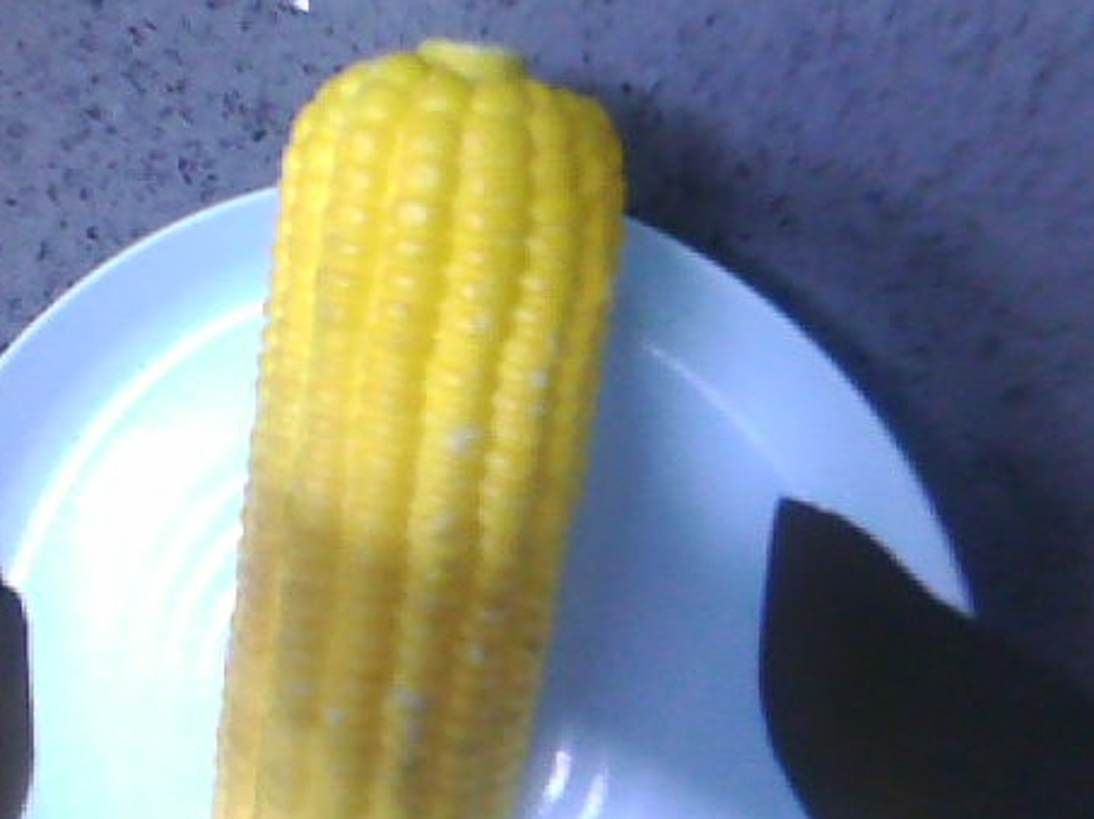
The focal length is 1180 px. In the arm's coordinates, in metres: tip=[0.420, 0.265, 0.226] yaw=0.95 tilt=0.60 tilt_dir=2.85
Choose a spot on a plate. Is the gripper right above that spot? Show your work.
Plate: pixel (85, 473)
Where the gripper would land: (477, 618)
Offset right in the image ≈ -0.079 m
Offset up in the image ≈ 0.025 m
Image right, in the arm's axes = (cos(yaw), sin(yaw)) = (cos(0.95), sin(0.95)) = (0.582, 0.813)
Image up, in the arm's axes = (-sin(yaw), cos(yaw)) = (-0.813, 0.582)
Move = offset right × image right + offset up × image up = -0.079 × (0.582, 0.813) + 0.025 × (-0.813, 0.582) = (-0.066, -0.050) m
Target = tip + move = (0.420, 0.265) + (-0.066, -0.050) = (0.354, 0.215) m
Distance to move = √((-0.066)² + (-0.050)²) = 0.083 m
Lined up (within 0.02 m)? 0.083 ≥ 0.02, so no
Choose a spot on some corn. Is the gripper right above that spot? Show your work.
Corn: pixel (449, 232)
Where the gripper would land: (477, 618)
Offset right in the image ≈ 0.001 m
Offset up in the image ≈ 0.047 m
Image right, in the arm's axes = (cos(yaw), sin(yaw)) = (cos(0.95), sin(0.95)) = (0.582, 0.813)
Image up, in the arm's axes = (-sin(yaw), cos(yaw)) = (-0.813, 0.582)
Move = offset right × image right + offset up × image up = 0.001 × (0.582, 0.813) + 0.047 × (-0.813, 0.582) = (-0.038, 0.028) m
Target = tip + move = (0.420, 0.265) + (-0.038, 0.028) = (0.382, 0.293) m
Distance to move = √((-0.038)² + 0.028²) = 0.047 m
Lined up (within 0.02 m)? 0.047 ≥ 0.02, so no
